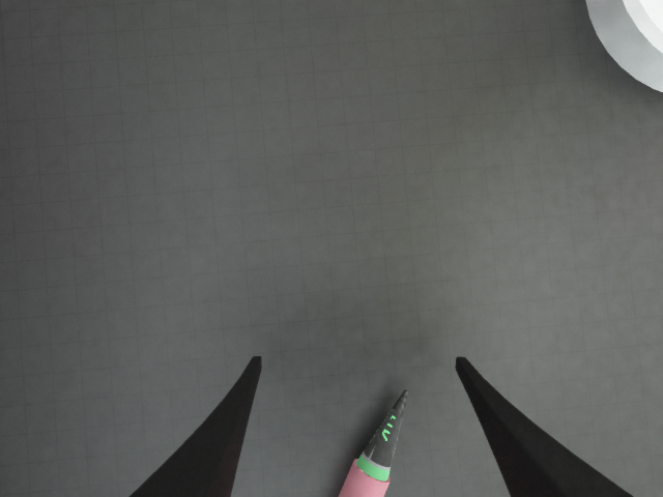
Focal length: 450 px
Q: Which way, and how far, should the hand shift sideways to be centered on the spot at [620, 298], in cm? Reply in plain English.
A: To be in line with the spot at [620, 298], the fingertips should slide 10.1 centimeters to the right.
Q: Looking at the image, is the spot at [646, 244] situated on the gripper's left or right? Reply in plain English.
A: For alignment with the spot at [646, 244], the direction of travel is right.
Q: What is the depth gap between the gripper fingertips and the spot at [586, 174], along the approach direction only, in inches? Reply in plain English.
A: The remaining forward travel before the fingers are even with the spot at [586, 174] is 1.3 inches.
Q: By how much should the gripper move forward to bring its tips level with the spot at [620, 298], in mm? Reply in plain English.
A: The remaining forward travel before the fingers are even with the spot at [620, 298] is 20 millimeters.
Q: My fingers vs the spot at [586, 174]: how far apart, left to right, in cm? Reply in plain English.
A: With respect to the gripper tips, the lateral displacement of the spot at [586, 174] is 8.9 centimeters to the right.
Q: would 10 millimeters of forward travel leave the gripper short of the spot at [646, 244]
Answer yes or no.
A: Yes.
